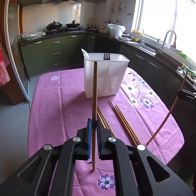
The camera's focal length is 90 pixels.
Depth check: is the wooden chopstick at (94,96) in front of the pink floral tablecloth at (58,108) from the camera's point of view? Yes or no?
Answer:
yes
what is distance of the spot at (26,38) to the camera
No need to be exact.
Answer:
95 centimetres
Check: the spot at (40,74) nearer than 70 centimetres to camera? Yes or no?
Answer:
no
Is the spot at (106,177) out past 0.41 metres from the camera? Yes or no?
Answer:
no
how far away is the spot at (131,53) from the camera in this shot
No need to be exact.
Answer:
95 centimetres
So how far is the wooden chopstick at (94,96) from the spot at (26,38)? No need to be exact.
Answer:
174 centimetres
